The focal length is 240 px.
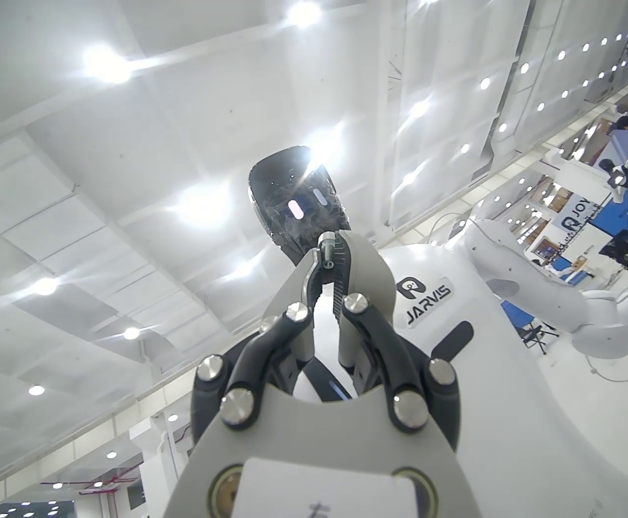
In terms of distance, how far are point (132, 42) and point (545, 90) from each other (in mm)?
7390

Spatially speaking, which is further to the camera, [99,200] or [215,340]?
[215,340]

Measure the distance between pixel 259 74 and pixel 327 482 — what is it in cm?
380.2

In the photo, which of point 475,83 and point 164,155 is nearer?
point 164,155

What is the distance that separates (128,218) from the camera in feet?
10.99

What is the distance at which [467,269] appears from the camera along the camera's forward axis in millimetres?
339

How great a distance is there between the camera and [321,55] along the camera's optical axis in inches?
120.41

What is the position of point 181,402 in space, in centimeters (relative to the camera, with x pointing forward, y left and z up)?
(450.2, 286.0, -309.1)

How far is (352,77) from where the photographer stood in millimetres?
3364

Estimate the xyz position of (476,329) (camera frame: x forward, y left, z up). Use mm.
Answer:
(281, -184, -97)

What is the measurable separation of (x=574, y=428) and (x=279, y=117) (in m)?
3.87

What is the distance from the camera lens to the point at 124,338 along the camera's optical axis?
422.0 centimetres

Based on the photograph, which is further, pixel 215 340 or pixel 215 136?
pixel 215 340

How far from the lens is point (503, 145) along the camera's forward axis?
5326 mm

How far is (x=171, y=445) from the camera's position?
4.46m

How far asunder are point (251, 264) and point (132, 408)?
3859 mm

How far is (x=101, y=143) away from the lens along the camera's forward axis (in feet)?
9.17
